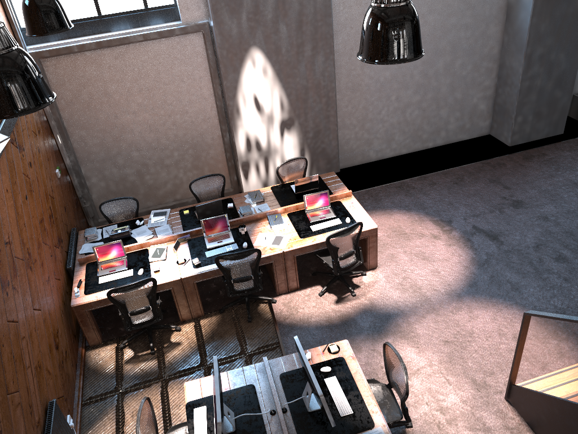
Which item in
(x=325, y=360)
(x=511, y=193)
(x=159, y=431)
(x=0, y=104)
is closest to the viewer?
(x=0, y=104)

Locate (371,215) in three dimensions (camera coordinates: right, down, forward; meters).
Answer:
(1.40, -0.03, 8.45)

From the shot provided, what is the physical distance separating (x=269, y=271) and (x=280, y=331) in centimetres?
107

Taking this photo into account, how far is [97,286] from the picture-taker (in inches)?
253

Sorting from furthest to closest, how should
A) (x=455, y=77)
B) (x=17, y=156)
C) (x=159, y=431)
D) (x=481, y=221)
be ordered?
1. (x=455, y=77)
2. (x=481, y=221)
3. (x=17, y=156)
4. (x=159, y=431)

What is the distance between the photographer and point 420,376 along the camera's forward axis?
570cm

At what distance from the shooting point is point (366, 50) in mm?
3242

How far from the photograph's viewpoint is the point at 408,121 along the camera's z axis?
9.78 metres

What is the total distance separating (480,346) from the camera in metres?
5.97

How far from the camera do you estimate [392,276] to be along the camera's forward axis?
281 inches

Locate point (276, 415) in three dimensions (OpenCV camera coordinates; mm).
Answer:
(-112, 1831, 4634)

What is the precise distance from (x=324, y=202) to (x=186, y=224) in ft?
6.77

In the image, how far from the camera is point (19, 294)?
4.93m

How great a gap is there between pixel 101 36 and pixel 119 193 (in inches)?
105

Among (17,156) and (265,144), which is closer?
(17,156)

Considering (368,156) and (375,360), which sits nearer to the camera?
(375,360)

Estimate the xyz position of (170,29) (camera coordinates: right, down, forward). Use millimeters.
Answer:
(-1805, -2855, 7638)

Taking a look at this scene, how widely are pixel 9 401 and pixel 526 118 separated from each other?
9567 mm

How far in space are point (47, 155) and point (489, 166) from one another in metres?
7.57

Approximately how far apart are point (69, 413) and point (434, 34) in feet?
26.9

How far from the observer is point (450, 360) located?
583cm

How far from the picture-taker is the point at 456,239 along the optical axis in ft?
25.2

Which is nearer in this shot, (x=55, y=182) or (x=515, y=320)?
(x=515, y=320)
